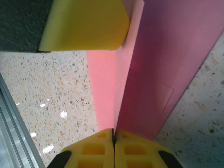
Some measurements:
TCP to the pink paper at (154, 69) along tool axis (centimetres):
2
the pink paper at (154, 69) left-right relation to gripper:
right
